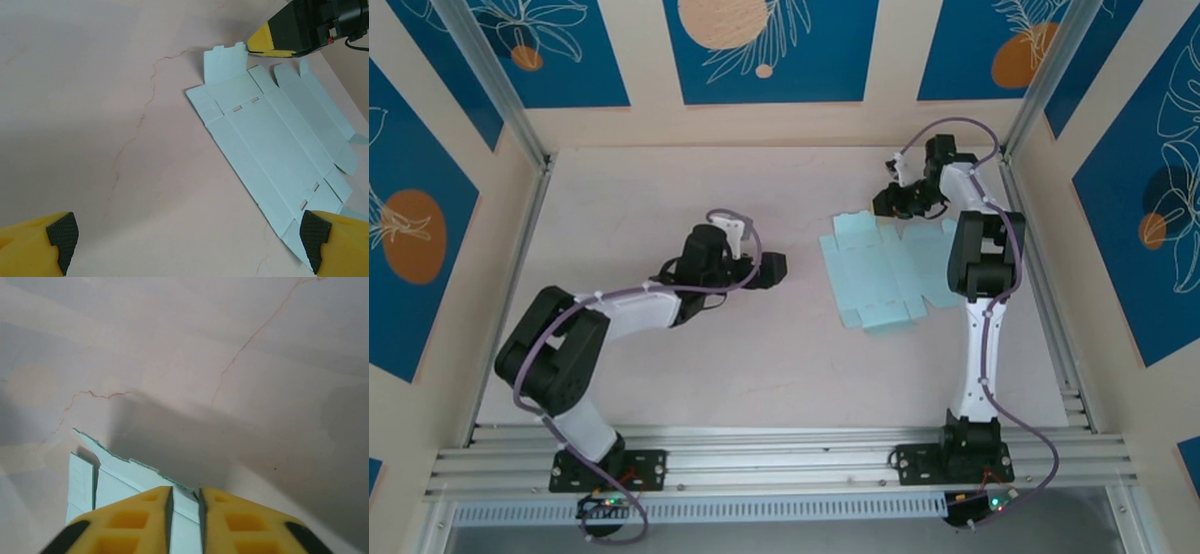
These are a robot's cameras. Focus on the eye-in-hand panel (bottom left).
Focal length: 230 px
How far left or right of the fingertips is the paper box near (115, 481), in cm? Probably 5.0 cm left.
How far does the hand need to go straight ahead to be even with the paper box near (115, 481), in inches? About 2.1 in, forward only.
